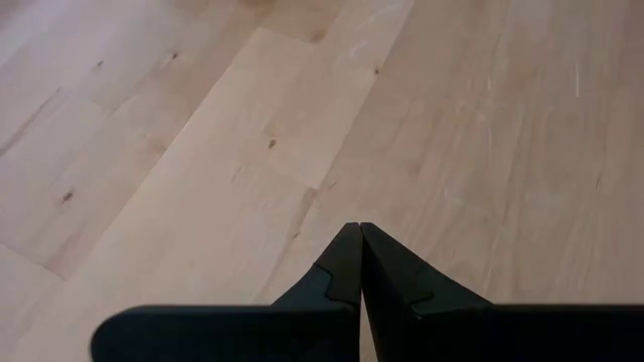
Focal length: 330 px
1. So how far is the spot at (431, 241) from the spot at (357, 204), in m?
0.042 m.
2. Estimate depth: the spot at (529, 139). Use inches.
7.5 in.
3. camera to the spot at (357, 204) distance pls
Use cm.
17.5 cm.
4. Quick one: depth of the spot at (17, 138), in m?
0.197 m.
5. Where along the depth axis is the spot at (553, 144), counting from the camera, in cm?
18.9 cm.
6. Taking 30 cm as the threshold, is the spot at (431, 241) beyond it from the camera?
Nope.
